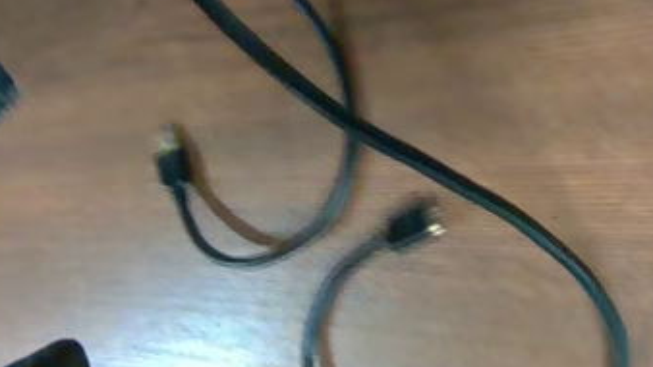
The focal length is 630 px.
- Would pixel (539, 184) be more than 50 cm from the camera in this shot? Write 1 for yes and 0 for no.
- 0
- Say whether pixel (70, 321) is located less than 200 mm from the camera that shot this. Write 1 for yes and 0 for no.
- 0
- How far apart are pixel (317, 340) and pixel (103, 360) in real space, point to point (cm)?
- Just about 15.9 cm.
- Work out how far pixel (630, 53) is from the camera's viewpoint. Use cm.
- 21.3 cm from the camera.
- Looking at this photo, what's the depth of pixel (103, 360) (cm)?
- It's about 39.3 cm away.
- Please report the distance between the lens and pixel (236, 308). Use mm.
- Maybe 330 mm.
